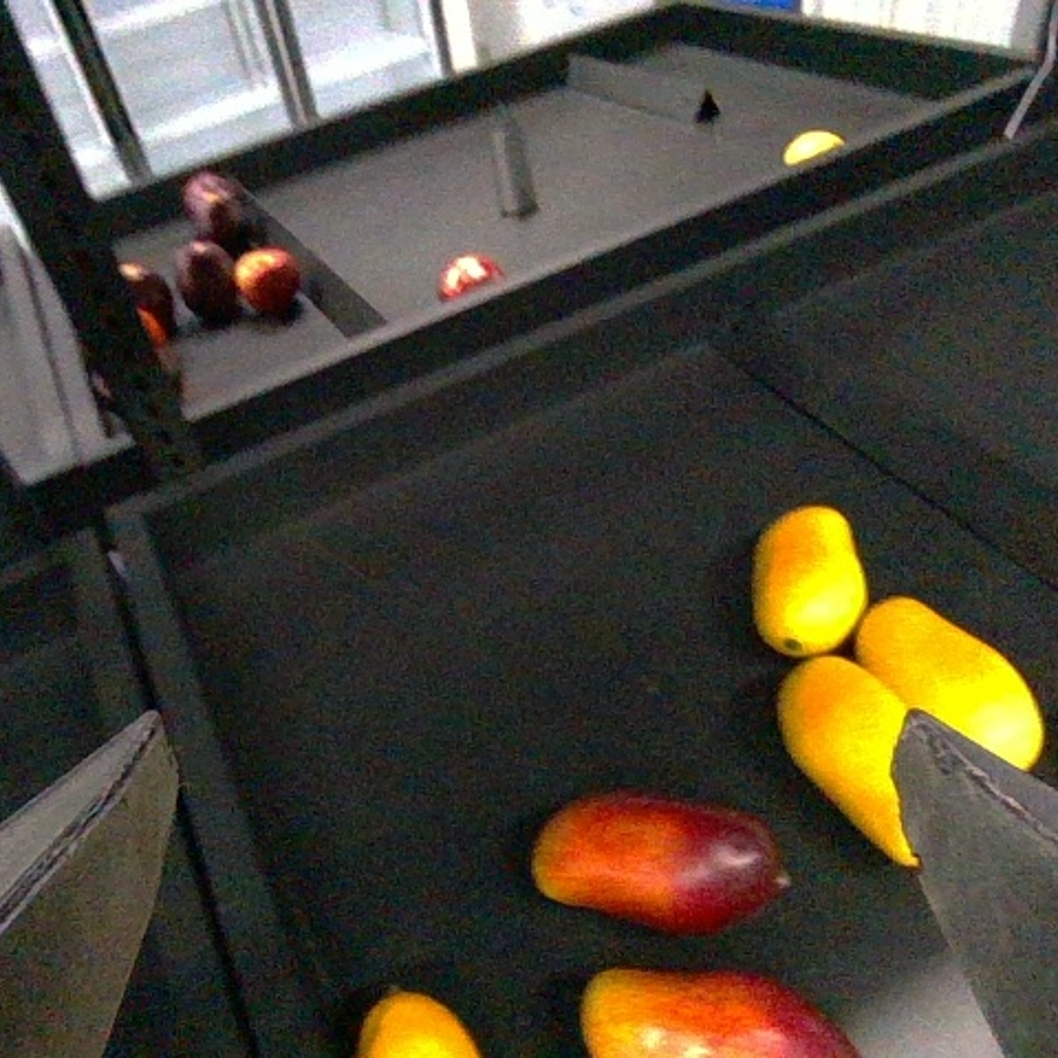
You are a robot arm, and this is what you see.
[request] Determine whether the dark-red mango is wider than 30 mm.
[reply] yes
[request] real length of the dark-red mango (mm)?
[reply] 121 mm
